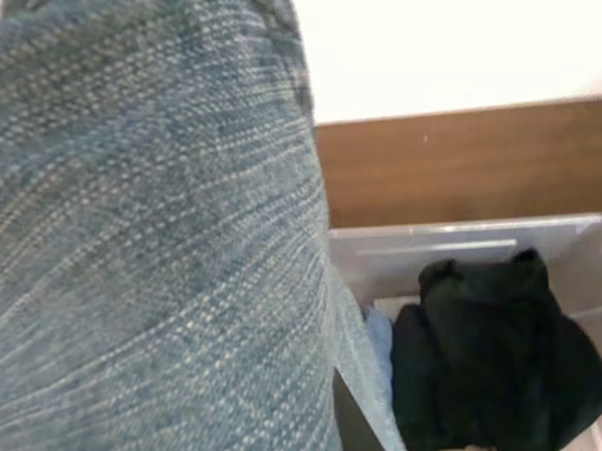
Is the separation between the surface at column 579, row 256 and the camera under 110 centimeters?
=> Yes
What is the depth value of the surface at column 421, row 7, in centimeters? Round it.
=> It's 54 centimeters away.
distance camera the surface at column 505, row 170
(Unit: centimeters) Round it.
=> 68 centimeters, roughly.
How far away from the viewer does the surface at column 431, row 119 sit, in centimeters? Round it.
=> 71 centimeters, roughly.
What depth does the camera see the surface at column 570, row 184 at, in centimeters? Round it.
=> I'd estimate 67 centimeters.
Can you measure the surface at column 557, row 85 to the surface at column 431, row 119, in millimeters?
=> About 208 millimeters, straight-line.
